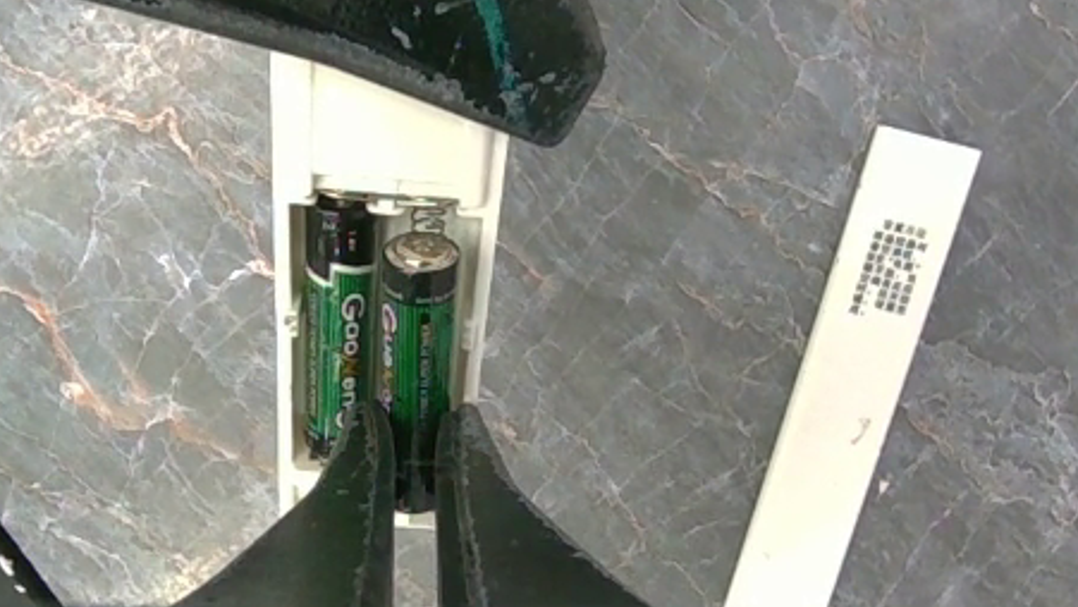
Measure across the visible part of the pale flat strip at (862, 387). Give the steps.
Actual span ~ 2.8 cm
Endpoints: (799, 367), (897, 398)
Span in the image = sqrt((897 - 799)**2 + (398 - 367)**2) = 103 px
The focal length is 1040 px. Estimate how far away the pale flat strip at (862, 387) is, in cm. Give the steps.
Distance from the camera = focal length * actual span / span in the image = 1040 * 2.8 / 103 = 28.3 cm
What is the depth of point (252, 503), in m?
0.30
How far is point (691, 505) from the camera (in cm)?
29.8
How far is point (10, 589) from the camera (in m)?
0.31
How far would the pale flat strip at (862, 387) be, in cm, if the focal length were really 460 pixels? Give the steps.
Distance from the camera = focal length * actual span / span in the image = 460 * 2.8 / 103 = 12.5 cm
